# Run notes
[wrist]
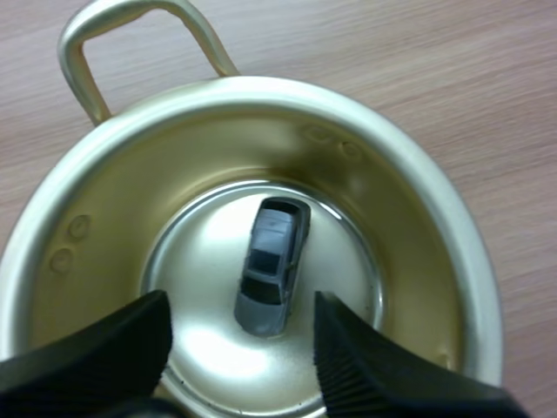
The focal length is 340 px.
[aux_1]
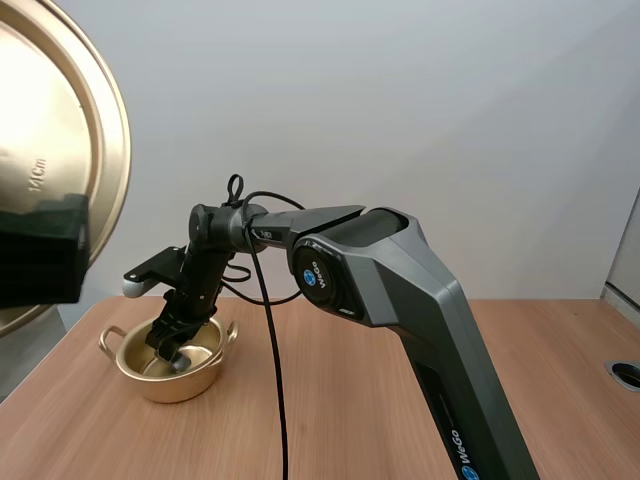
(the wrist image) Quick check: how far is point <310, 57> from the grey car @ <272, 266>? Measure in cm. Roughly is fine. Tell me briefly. 12 centimeters or so.
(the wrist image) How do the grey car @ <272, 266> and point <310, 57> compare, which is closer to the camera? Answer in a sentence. That would be the grey car @ <272, 266>.
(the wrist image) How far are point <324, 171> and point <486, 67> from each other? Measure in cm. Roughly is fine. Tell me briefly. 12 centimeters or so.
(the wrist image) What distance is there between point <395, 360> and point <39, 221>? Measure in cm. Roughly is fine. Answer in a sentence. I get 12 centimeters.
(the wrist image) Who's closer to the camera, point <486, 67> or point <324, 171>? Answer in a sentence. It looks like point <324, 171> is nearer.
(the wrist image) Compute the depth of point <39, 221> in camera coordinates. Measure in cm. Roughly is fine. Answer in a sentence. Its depth is about 11 centimeters.
